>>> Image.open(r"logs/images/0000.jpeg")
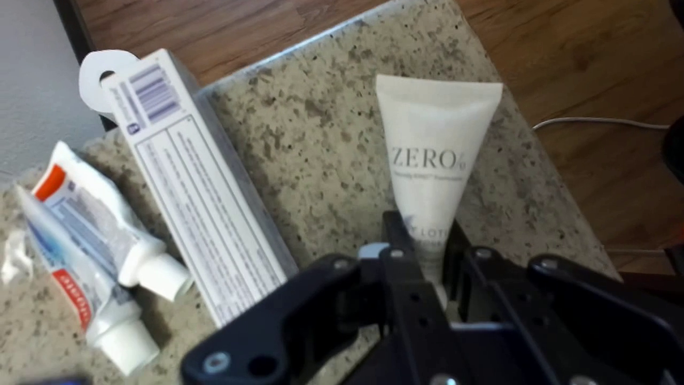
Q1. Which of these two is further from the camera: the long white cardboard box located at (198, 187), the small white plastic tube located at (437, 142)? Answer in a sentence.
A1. Looking at the long white cardboard box located at (198, 187) and the small white plastic tube located at (437, 142), the one further back is the long white cardboard box.

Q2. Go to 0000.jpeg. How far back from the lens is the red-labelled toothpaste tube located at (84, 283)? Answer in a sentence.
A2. The camera's distance to the red-labelled toothpaste tube located at (84, 283) comes out to 0.179 m.

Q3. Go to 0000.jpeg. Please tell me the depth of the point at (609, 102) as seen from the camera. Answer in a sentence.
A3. The camera sees the point at (609, 102) at a depth of 1.109 m.

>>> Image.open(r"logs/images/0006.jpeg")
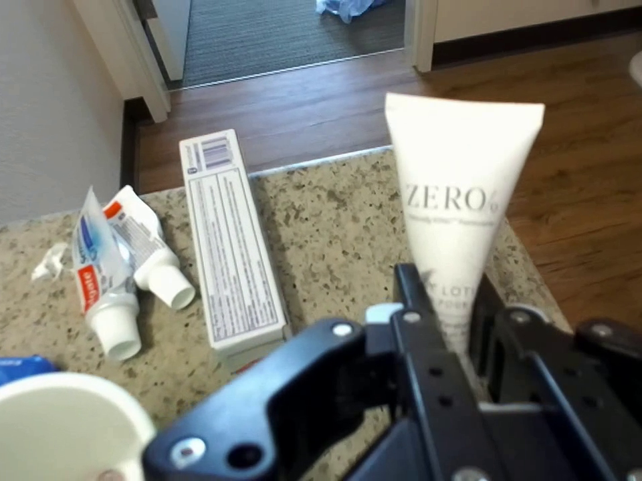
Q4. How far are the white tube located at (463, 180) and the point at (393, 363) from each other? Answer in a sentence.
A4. Taking depth into account, the white tube located at (463, 180) and the point at (393, 363) are 0.057 m apart.

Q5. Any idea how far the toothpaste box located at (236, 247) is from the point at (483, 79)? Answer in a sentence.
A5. In the real scene, the toothpaste box located at (236, 247) and the point at (483, 79) are separated by 1.647 m, point to point.

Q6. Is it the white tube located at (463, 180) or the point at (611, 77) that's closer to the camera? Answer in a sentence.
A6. Depth-wise, of the white tube located at (463, 180) and the point at (611, 77), the nearer is the white tube located at (463, 180).

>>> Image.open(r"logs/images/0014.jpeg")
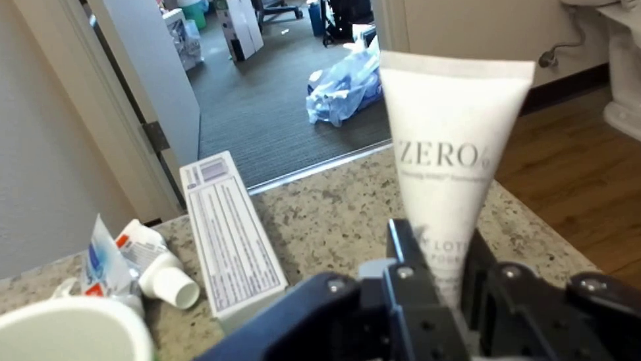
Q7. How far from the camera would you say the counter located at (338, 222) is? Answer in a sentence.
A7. The camera's distance to the counter located at (338, 222) comes out to 0.280 m.

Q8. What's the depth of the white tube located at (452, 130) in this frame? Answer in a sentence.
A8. The distance between the lens and the white tube located at (452, 130) is 0.142 m.

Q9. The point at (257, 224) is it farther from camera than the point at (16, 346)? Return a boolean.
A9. True

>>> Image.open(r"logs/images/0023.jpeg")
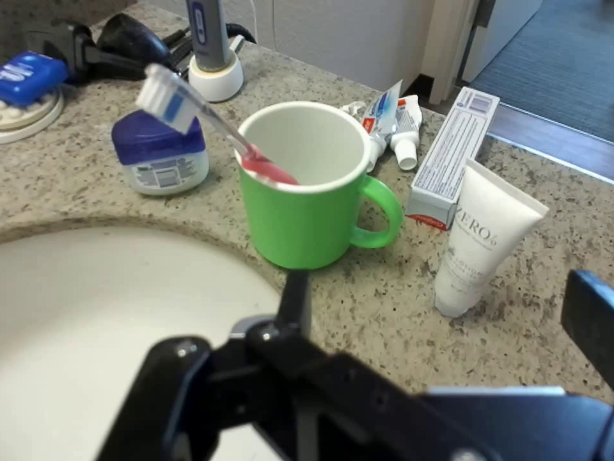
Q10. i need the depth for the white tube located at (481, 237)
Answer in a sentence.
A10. The camera is separated from the white tube located at (481, 237) by 0.233 m.

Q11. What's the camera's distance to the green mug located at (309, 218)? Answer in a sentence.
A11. The green mug located at (309, 218) has a depth from the camera of 0.261 m.

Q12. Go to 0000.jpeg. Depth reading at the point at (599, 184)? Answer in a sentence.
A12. The estimated depth of the point at (599, 184) from the camera is 1.070 m.

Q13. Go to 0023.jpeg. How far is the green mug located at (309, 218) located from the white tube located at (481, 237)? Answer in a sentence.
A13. From the green mug located at (309, 218) to the white tube located at (481, 237) it is 0.093 m.

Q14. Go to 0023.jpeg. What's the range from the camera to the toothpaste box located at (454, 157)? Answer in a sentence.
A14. In camera coordinates, the toothpaste box located at (454, 157) has a depth of 0.345 m.

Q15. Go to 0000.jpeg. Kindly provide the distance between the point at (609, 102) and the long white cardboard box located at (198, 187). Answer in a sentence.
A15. The estimated distance from the long white cardboard box located at (198, 187) to the point at (609, 102) is 1.267 m.

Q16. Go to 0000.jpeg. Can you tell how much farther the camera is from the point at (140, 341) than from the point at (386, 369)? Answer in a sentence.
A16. The camera's distance to the point at (140, 341) is greater than its distance to the point at (386, 369) by 0.091 m.

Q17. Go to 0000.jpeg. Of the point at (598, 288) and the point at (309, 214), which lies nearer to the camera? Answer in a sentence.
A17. Between the point at (598, 288) and the point at (309, 214), the one more in the foreground is the point at (598, 288).

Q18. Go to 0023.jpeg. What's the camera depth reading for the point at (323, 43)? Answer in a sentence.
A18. The z-distance from the camera to the point at (323, 43) is 1.008 m.

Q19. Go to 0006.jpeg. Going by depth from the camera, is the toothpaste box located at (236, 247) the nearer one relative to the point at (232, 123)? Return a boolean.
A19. True

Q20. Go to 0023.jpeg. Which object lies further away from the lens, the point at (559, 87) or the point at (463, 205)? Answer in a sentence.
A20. As for the point at (559, 87) and the point at (463, 205), the farther away is the point at (559, 87).

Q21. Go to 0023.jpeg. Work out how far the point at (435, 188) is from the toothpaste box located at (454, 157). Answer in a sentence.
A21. The straight-line distance between the point at (435, 188) and the toothpaste box located at (454, 157) is 0.039 m.

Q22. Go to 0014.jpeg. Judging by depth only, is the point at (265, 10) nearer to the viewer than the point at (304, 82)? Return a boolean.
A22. False

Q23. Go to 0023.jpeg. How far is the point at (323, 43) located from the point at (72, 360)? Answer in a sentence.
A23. The 3D distance between the point at (323, 43) and the point at (72, 360) comes to 0.859 m.

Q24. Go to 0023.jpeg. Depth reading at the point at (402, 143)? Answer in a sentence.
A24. The point at (402, 143) appears at a camera distance of 0.369 m.

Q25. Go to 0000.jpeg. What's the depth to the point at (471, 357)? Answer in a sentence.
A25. Measured from the camera, the point at (471, 357) is 0.085 m away.

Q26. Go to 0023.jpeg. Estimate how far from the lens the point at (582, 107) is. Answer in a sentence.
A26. The picture puts the point at (582, 107) at a depth of 1.778 m.

